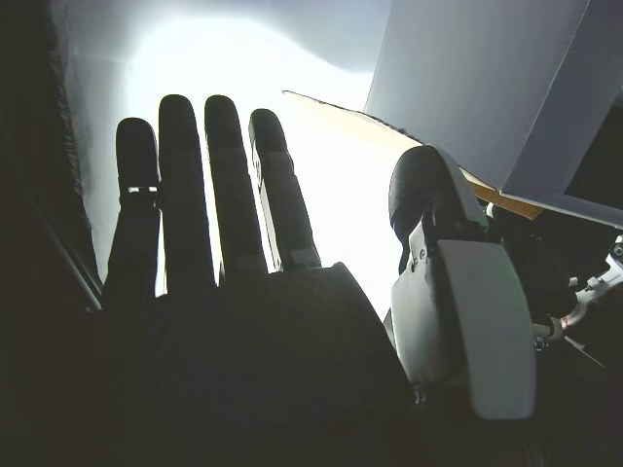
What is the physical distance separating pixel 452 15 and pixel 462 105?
0.070m

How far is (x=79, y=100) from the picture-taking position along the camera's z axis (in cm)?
24.9

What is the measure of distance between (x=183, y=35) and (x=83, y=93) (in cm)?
9.8

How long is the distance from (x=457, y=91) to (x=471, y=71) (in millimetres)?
16

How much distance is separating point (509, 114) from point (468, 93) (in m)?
0.037

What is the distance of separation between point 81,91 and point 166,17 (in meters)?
0.095

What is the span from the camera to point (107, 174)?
0.936 feet

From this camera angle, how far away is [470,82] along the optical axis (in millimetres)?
212

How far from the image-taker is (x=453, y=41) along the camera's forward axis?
22.2cm

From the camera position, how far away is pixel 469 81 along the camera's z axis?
21.3cm

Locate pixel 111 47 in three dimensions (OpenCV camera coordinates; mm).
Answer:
(-168, -169, 244)

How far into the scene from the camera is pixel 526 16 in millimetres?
175

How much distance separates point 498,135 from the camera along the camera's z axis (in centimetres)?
19.9

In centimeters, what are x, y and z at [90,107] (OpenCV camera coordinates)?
(-19.1, -12.3, 25.5)

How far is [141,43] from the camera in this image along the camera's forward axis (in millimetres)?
252

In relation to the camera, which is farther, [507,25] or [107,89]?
[107,89]

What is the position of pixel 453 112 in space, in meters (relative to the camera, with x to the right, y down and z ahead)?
(0.104, -0.104, 0.228)

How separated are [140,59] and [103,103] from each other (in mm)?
49

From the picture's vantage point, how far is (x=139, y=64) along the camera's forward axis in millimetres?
258
